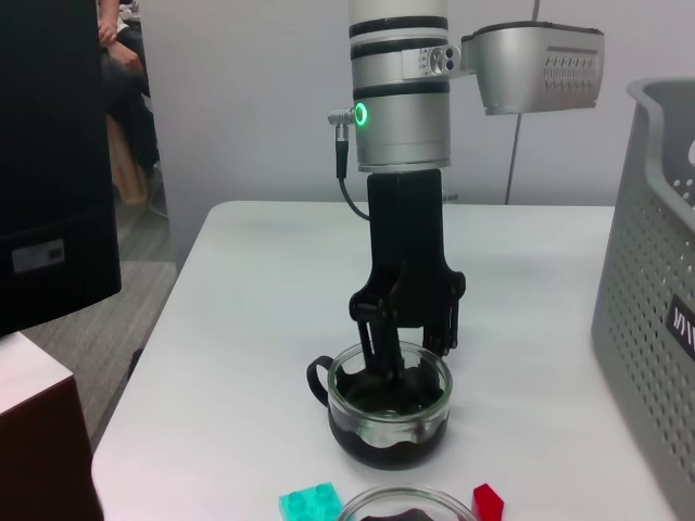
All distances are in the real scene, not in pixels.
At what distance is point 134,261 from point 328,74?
159.8cm

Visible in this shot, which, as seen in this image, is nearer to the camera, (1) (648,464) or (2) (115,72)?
(1) (648,464)

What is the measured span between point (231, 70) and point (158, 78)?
79mm

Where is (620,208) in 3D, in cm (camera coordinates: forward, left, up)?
(43.5, -17.5, 3.6)

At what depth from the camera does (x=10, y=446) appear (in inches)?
29.53

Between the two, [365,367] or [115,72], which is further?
[115,72]

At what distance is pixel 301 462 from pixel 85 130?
1.351 ft

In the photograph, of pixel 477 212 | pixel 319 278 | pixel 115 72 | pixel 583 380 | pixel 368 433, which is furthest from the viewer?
pixel 115 72

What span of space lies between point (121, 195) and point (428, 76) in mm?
2359

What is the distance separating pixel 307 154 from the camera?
72.4 cm

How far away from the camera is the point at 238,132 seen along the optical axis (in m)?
0.715

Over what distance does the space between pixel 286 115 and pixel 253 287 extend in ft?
0.732

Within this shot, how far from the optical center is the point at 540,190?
28.97 inches

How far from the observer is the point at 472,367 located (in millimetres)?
476

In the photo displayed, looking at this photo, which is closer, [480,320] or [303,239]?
[480,320]

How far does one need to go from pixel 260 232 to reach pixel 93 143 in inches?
7.21

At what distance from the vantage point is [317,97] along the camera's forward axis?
2.266 ft

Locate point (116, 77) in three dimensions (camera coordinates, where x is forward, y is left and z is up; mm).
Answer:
(2251, 805, 633)

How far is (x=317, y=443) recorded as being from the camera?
41.2 cm

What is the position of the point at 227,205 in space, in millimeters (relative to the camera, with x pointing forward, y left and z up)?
(712, 137, 63)

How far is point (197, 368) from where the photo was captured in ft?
1.559

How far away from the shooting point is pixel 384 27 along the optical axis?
0.336m

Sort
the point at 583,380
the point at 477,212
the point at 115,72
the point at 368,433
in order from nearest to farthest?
the point at 368,433, the point at 583,380, the point at 477,212, the point at 115,72
